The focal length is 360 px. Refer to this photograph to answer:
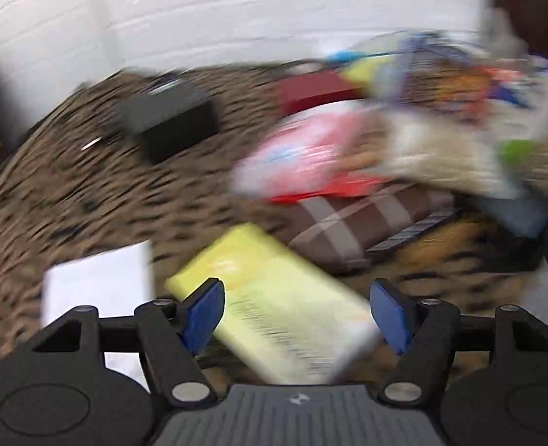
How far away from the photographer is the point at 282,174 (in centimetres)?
21.4

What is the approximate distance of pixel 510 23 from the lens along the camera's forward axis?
29.6 cm

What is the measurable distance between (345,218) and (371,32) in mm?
288

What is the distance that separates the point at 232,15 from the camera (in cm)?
38.4

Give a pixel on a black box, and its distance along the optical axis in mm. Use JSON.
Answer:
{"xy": [171, 120], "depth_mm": 297}

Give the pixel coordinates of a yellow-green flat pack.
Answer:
(282,304)

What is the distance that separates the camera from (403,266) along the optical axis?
0.634 ft

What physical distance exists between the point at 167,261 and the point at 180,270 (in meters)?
0.01

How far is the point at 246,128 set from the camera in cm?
33.0

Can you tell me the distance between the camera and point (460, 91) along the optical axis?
20.0 centimetres

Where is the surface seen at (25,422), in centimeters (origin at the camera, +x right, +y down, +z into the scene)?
(-4.6, 3.6, 4.7)

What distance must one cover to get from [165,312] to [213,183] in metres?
0.19

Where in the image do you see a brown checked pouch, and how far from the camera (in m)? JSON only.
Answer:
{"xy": [361, 222], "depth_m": 0.193}

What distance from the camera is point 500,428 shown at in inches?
1.80

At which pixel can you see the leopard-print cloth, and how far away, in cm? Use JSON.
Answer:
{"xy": [69, 188], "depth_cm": 32.2}

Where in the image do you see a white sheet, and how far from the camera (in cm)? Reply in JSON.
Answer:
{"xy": [98, 285], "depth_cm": 23.2}

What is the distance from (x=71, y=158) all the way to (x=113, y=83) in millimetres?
179

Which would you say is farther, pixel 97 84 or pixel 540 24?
pixel 97 84

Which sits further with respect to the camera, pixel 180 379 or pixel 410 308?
pixel 410 308

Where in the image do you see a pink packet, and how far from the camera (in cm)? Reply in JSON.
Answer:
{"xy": [303, 149], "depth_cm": 22.1}

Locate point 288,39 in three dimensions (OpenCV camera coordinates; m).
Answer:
(0.016, -0.218, 0.396)

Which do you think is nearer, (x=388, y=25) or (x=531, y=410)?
(x=531, y=410)

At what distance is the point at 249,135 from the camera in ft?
1.05
